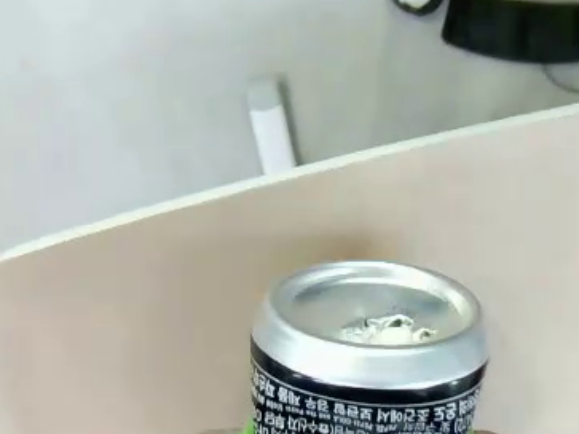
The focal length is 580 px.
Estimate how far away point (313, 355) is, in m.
0.100
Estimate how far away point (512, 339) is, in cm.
17.5
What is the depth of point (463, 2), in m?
0.873
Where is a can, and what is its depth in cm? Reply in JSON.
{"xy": [369, 350], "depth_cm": 10.0}
